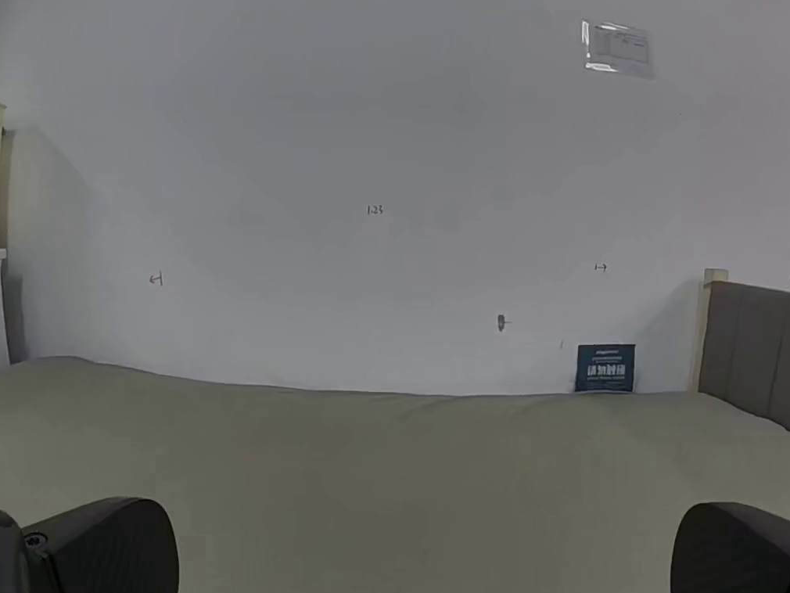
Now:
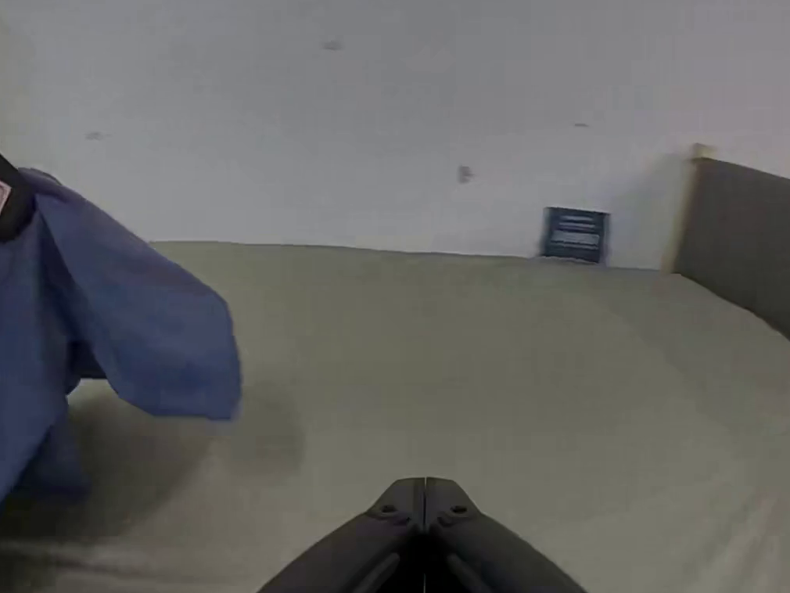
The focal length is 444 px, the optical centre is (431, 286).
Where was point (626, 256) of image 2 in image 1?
[654, 382]
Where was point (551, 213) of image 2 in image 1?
[583, 351]
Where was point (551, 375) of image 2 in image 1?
[589, 501]
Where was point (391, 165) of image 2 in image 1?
[434, 317]
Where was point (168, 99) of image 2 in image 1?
[228, 254]
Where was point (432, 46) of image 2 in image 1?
[465, 207]
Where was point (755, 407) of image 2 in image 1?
[769, 507]
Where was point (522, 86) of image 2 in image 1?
[546, 237]
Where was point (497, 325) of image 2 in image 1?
[538, 461]
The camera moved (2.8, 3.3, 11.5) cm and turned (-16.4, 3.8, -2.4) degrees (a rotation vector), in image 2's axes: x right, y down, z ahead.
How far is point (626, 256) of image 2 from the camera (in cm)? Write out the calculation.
Match in image 1: (654, 382)
Lens distortion: too large to triangulate
Depth by eye ≈ 115.3 cm
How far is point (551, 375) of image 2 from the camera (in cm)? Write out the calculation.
Match in image 1: (589, 501)
Lens distortion: too large to triangulate
Depth by eye ≈ 56.0 cm
